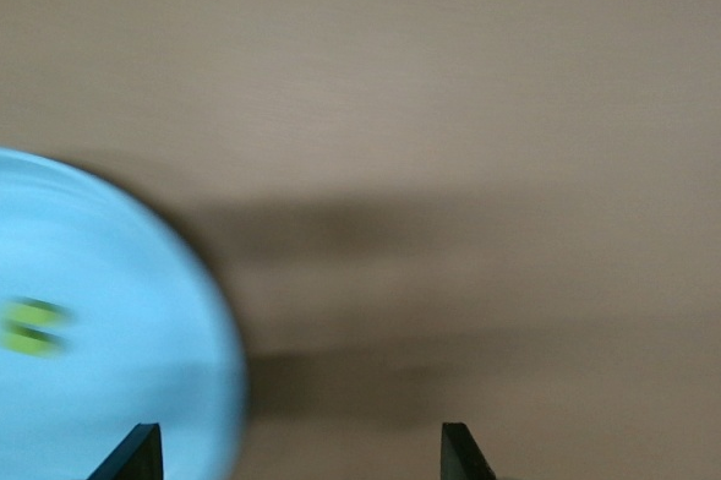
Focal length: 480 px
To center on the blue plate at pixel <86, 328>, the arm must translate left.
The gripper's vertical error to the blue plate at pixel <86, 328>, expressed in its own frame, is 2.3 centimetres up.
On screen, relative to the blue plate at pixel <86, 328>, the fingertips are lower.
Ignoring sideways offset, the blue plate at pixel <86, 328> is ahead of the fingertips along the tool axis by 5.3 centimetres.
